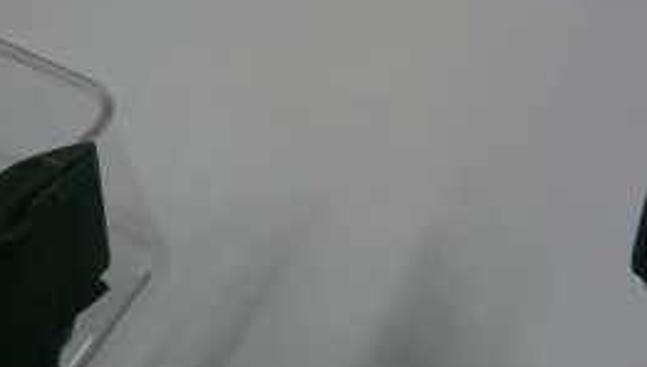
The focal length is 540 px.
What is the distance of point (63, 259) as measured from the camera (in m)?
0.077

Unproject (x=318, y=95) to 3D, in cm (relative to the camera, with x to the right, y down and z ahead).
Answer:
(-0.2, -4.0, 24.3)

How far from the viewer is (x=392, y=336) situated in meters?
0.185

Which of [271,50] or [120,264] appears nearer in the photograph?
[120,264]

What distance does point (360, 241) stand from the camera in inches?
8.02

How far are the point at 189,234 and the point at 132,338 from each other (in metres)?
0.041

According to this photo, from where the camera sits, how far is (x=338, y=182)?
0.218 m

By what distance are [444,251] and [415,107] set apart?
0.231 feet

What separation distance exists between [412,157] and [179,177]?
9.6 centimetres

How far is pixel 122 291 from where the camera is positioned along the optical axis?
0.622 feet

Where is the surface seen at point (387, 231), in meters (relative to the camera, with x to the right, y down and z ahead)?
(0.025, 0.018, 0.207)

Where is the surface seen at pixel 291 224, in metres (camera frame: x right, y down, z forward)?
(-0.012, 0.015, 0.207)

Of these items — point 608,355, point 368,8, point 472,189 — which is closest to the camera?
point 608,355

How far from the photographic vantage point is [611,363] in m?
0.183

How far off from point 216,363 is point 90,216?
0.108 metres

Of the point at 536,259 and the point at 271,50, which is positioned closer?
the point at 536,259

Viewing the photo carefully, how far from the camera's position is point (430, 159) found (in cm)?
22.6

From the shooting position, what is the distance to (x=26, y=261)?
0.227ft

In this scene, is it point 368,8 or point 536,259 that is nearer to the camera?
point 536,259

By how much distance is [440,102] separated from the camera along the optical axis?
0.798ft

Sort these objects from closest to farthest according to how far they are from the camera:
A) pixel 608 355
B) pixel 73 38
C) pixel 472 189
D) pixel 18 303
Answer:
pixel 18 303
pixel 608 355
pixel 472 189
pixel 73 38

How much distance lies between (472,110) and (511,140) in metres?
0.022
